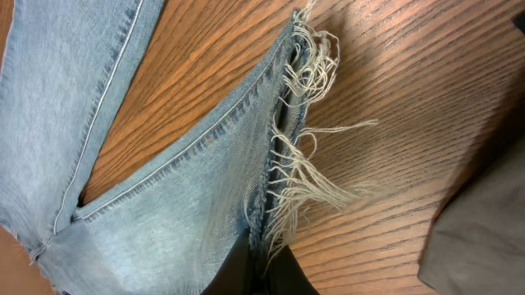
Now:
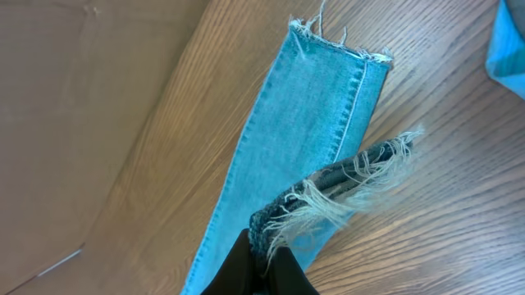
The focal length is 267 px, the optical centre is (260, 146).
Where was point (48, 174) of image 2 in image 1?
out of view
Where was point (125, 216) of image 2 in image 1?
out of view
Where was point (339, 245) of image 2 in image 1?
[142, 96]
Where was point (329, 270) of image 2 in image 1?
[138, 132]
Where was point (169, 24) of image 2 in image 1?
out of view
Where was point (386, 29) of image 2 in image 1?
out of view
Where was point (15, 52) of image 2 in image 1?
out of view
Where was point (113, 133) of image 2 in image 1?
out of view
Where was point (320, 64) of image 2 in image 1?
out of view
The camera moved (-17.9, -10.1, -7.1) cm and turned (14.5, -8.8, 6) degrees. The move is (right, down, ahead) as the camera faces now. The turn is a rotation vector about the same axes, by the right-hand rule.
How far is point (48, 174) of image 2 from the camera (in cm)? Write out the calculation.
Match in image 1: out of view, so can't triangulate
Depth ~ 45.0 cm
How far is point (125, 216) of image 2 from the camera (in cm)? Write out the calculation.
Match in image 1: out of view, so can't triangulate
Depth ~ 66.2 cm
